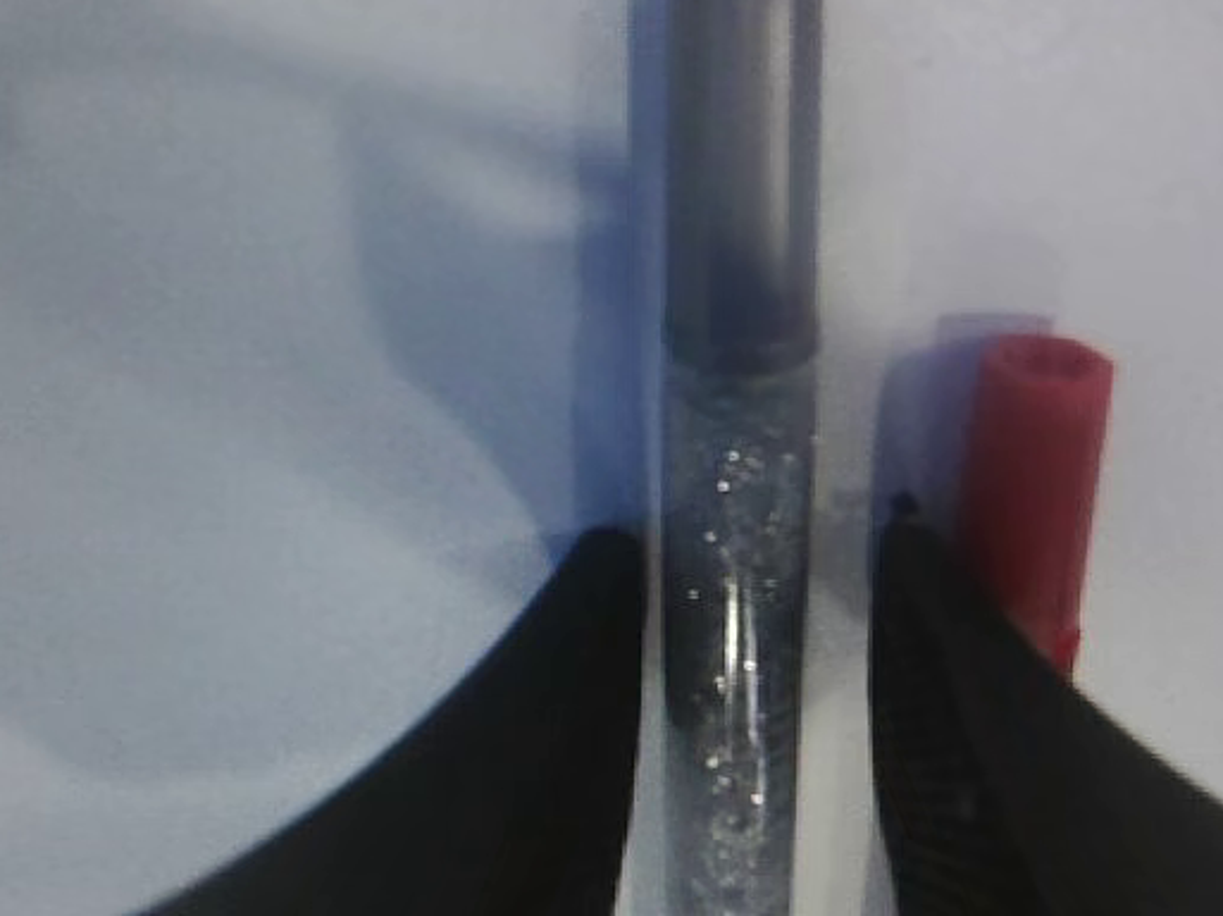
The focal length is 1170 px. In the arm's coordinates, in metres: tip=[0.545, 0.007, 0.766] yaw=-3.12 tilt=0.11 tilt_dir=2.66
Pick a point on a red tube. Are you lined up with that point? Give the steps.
Red tube: at (1028, 485)
Where the gripper would land: (755, 614)
Offset right in the image ~ 0.024 m
Offset up in the image ~ 0.018 m
Image right, in the arm's axes = (cos(yaw), sin(yaw)) = (cos(-3.12), sin(-3.12)) = (-1.000, -0.022)
Image up, in the arm's axes = (-sin(yaw), cos(yaw)) = (0.022, -1.000)
Move = offset right * image right + offset up * image up = 0.024 * (-1.000, -0.022) + 0.018 * (0.022, -1.000) = (-0.024, -0.019) m
New position = tip + move = (0.545, 0.007) + (-0.024, -0.019) = (0.521, -0.012) m
Length of the move = sqrt((-0.024)**2 + (-0.019)**2) = 0.031 m
Lined up (within 0.02 m)? 0.031 >= 0.02, so no
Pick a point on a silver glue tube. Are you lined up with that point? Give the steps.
Silver glue tube: at (737, 344)
Where the gripper would land: (755, 614)
Offset right in the image ~ -0.003 m
Offset up in the image ~ 0.036 m
Image right, in the arm's axes = (cos(yaw), sin(yaw)) = (cos(-3.12), sin(-3.12)) = (-1.000, -0.022)
Image up, in the arm's axes = (-sin(yaw), cos(yaw)) = (0.022, -1.000)
Move = offset right * image right + offset up * image up = -0.003 * (-1.000, -0.022) + 0.036 * (0.022, -1.000) = (0.004, -0.036) m
New position = tip + move = (0.545, 0.007) + (0.004, -0.036) = (0.549, -0.029) m
Length of the move = sqrt(0.004**2 + (-0.036)**2) = 0.036 m
Lined up (within 0.02 m)? 0.036 >= 0.02, so no
